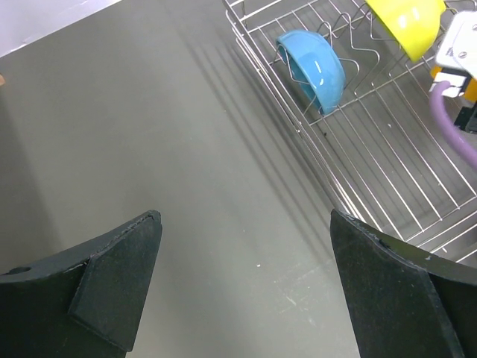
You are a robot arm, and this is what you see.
- Does the blue bowl seen at (315, 65) fit in 2 inches of space side to side? (Y/N)
- N.
- please estimate depth for the rack seen at (386, 167)
(in inches) Round it.
- Around 16 inches.
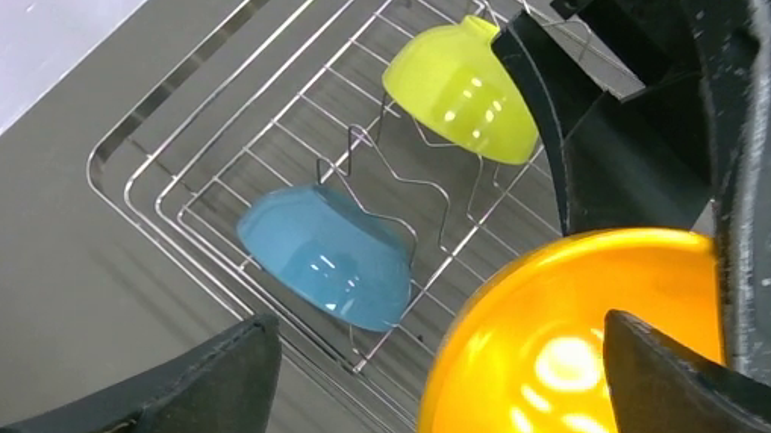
- please estimate depth for the blue bowl seen at (338, 256)
(in inches) Round it.
- Around 13 inches.
